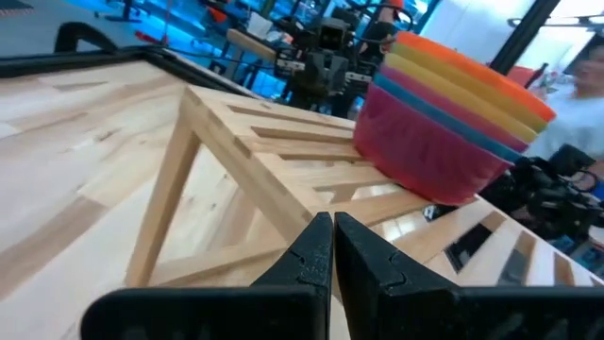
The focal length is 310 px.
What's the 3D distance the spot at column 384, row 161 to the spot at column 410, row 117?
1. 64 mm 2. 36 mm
2. 36 mm
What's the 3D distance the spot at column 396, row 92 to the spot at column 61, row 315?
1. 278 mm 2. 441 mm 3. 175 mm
1. 278 mm
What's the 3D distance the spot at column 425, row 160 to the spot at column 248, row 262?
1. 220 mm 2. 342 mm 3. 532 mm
1. 220 mm
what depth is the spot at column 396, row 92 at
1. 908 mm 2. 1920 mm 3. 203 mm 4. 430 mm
3. 203 mm
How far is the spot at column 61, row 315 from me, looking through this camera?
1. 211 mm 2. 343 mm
1. 211 mm
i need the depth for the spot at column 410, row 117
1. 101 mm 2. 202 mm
2. 202 mm
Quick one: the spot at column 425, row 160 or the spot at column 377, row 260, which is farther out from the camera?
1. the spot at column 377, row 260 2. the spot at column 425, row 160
2. the spot at column 425, row 160
